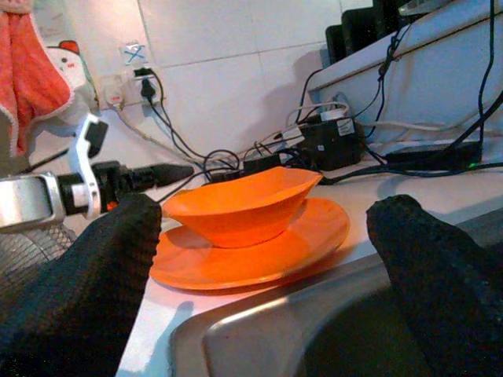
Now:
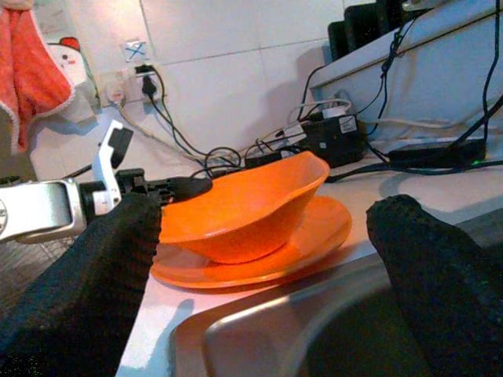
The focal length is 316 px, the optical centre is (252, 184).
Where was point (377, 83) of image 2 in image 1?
[375, 86]
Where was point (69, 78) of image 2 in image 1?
[68, 81]
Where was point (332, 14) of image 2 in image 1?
[329, 18]
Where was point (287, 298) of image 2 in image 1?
[286, 299]
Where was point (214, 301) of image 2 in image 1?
[214, 302]
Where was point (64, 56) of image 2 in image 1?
[64, 60]
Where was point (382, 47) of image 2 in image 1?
[379, 51]
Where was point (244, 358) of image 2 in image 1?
[244, 358]
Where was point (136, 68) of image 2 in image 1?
[135, 71]
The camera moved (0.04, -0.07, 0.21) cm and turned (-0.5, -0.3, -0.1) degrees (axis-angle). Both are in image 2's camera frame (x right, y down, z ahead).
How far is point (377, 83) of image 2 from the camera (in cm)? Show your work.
Match in image 1: (375, 86)
Lens distortion: small
With the camera's turn undone = (375, 86) rotated by (0.5, 0.3, 0.1) degrees = (377, 83)
Parallax in x = 377 - 377 = 0 px, too small to triangulate
Depth by eye ≈ 64.6 cm
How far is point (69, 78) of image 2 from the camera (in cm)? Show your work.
Match in image 1: (68, 81)
Lens distortion: small
With the camera's turn undone = (68, 81) rotated by (0.5, 0.3, 0.1) degrees = (70, 78)
Parallax in x = 70 - 69 = 1 px, too small to triangulate
Depth by eye ≈ 66.3 cm
